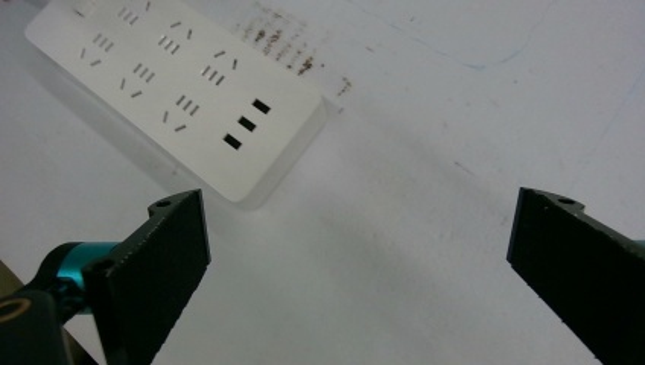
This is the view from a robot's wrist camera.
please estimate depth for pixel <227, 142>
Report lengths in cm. 20 centimetres.
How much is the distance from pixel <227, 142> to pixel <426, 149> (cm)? 13 centimetres.
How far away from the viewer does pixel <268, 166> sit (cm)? 19 centimetres.
